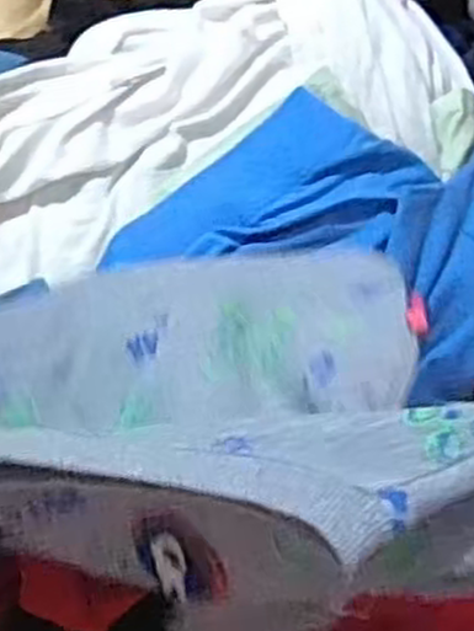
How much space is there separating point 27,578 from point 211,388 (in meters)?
0.200

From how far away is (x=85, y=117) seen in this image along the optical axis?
590mm

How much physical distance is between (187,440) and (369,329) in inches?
5.30

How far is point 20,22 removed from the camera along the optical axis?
3.323ft

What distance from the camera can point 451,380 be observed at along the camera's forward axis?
0.587 metres

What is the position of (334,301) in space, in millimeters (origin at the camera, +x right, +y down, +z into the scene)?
(47, -6, 465)

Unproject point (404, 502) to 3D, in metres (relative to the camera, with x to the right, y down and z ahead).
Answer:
(0.052, 0.058, 0.294)

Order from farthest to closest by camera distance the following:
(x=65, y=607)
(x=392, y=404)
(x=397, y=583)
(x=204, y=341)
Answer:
(x=65, y=607) → (x=204, y=341) → (x=392, y=404) → (x=397, y=583)

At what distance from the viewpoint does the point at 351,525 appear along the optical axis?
29.3 cm

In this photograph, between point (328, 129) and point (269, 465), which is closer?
point (269, 465)

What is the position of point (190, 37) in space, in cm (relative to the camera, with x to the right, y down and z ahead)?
(-3.1, -18.0, 61.4)

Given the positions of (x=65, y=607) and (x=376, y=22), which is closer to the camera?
(x=65, y=607)

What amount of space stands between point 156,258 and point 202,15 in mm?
196

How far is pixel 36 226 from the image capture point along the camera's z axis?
58.4cm

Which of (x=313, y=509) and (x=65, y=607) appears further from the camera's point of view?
(x=65, y=607)

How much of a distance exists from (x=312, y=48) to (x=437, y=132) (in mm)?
97

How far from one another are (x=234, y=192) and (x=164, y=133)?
63mm

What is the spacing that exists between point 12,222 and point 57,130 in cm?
6.3

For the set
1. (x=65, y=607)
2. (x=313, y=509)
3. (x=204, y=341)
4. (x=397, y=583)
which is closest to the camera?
(x=313, y=509)

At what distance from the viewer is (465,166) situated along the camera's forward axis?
23.61 inches

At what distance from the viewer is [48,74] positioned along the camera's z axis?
593mm

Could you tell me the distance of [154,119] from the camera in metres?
0.594

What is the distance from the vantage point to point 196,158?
601mm
